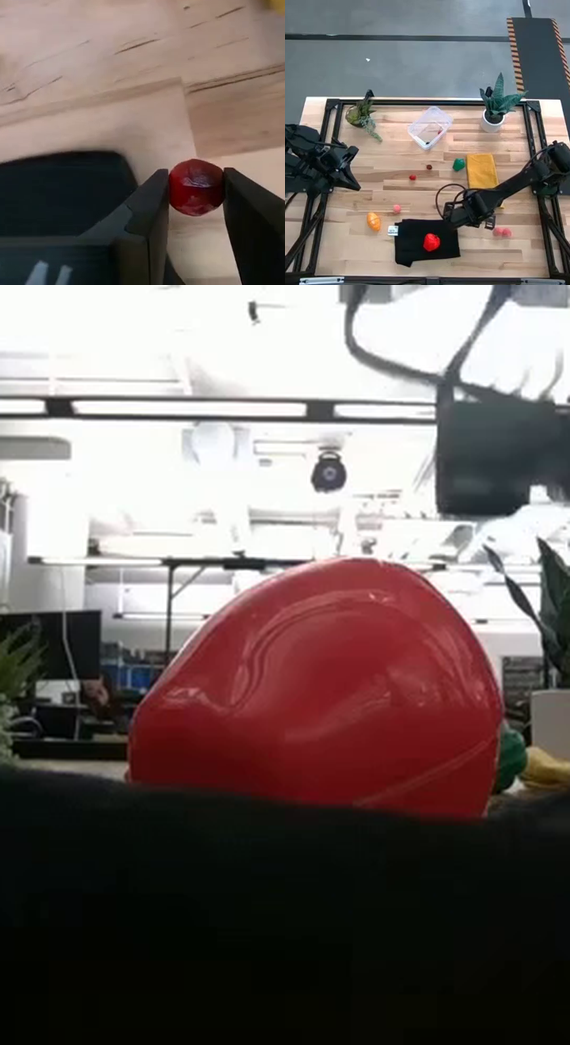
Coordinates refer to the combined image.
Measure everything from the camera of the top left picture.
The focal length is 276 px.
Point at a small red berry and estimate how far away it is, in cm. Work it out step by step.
Pixel: (195, 186)
Endpoints: (196, 159), (196, 216)
Size in pixels = 216 - 159 = 57 px
Real size ≈ 2.1 cm
Distance from the camera = focal length · real size / size in pixels = 276 · 2.1 / 57 = 10.2 cm
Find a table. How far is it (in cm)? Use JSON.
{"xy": [66, 81], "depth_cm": 12.9}
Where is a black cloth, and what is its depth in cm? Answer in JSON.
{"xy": [8, 201], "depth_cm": 15.6}
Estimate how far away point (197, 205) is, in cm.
9.9
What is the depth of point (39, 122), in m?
0.14
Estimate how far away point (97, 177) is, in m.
0.14
